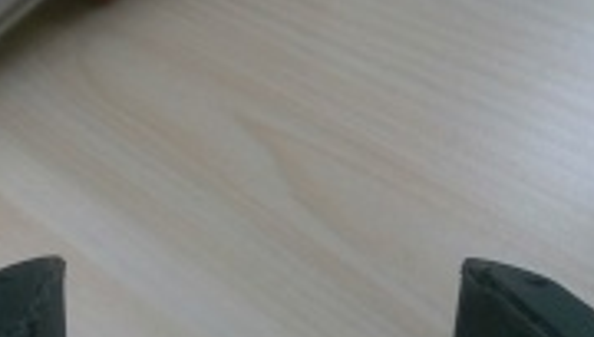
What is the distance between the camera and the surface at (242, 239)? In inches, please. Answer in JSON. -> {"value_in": 7.6}
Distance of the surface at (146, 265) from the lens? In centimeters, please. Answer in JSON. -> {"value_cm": 18.4}
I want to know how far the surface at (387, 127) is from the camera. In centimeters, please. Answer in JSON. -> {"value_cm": 23.2}
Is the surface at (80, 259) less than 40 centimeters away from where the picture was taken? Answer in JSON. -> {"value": true}
